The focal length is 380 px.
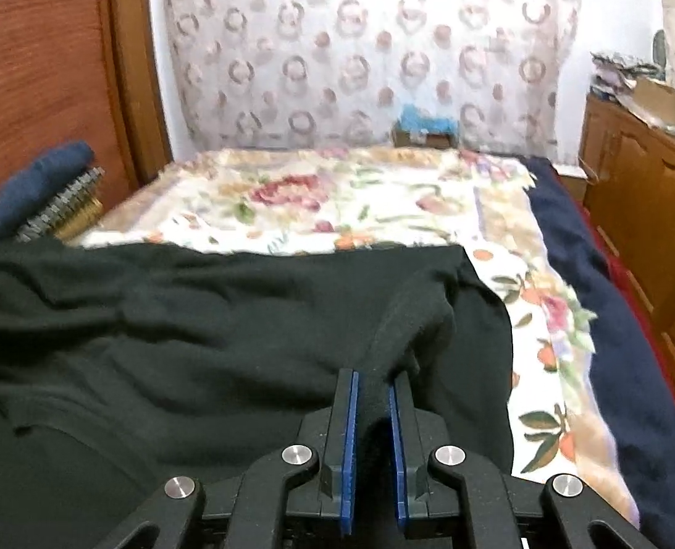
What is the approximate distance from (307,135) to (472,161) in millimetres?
1063

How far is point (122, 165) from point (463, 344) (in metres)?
1.297

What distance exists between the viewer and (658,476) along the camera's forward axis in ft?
1.017

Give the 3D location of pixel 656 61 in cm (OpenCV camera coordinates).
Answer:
(154.8, -109.9, 120.5)

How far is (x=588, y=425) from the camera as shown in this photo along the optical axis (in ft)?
1.364

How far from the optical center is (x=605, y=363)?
49.7 cm

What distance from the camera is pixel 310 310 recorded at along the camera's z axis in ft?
0.769

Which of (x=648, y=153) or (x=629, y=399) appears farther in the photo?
(x=648, y=153)

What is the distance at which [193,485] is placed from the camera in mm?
65

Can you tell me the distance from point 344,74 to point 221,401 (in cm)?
192.6

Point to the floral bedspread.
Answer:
(350, 210)

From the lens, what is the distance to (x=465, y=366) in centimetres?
18.9

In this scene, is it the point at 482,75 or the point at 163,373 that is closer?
the point at 163,373

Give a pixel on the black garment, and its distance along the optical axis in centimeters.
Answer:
(177,334), 23.1 centimeters

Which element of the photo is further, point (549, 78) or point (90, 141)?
point (549, 78)

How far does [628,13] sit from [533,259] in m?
1.725

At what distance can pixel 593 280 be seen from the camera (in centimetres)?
66.8

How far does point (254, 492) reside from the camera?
0.064m

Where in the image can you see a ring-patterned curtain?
[368,31]

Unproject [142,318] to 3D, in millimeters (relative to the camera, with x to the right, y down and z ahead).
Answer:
(-133, 29, 239)
